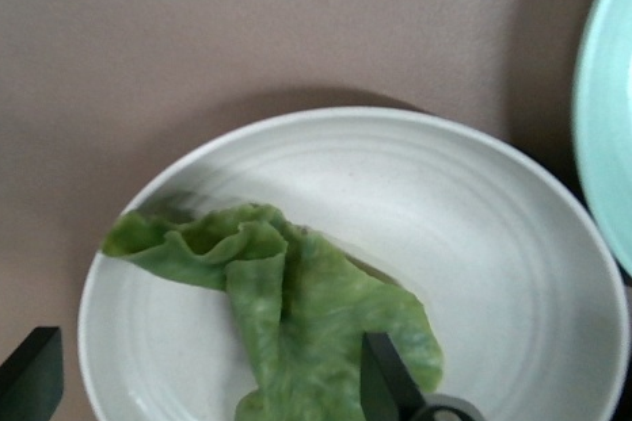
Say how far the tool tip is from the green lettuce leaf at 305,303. 4.4 centimetres
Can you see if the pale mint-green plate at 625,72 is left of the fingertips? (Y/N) N
